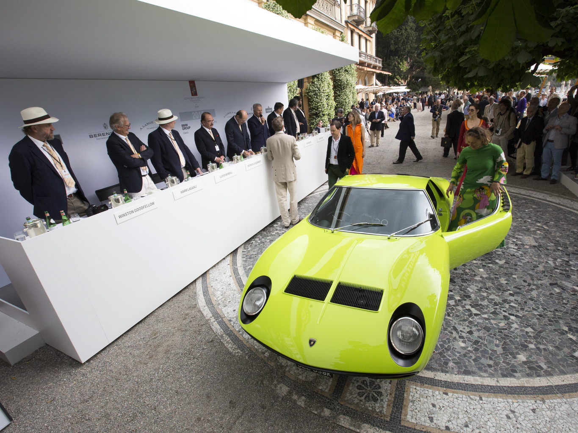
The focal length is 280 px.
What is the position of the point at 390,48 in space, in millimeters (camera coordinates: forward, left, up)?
(48768, -18011, 29654)

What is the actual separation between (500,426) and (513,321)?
1.27m

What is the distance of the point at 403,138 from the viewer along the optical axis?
9.15m

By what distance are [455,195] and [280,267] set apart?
3.05 meters

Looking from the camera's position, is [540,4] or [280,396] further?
[280,396]

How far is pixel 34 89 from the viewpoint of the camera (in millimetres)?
5049

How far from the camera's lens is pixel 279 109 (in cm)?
684

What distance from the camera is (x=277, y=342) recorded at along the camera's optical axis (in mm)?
2066

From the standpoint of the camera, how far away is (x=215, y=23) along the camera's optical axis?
3.64m

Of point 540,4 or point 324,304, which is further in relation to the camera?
point 324,304

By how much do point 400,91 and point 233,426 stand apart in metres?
37.4

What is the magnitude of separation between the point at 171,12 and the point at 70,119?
3.82 metres

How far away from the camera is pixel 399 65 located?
47.7 m

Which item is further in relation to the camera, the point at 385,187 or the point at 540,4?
the point at 385,187

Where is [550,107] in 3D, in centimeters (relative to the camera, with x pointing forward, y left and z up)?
(722, -699, 292)

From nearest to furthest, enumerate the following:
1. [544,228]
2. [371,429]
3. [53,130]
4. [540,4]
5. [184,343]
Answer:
[540,4] < [371,429] < [184,343] < [53,130] < [544,228]

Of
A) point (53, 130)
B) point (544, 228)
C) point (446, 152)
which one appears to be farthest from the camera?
point (446, 152)

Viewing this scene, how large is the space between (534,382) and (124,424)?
10.8 ft

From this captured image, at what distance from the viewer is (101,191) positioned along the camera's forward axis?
5.73m

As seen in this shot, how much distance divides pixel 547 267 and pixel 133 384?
4.99 meters

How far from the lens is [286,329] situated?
6.85 feet

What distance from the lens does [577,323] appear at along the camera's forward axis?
8.78 ft

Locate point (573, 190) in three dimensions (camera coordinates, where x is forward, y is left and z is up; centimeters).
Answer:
(586, -617, 56)
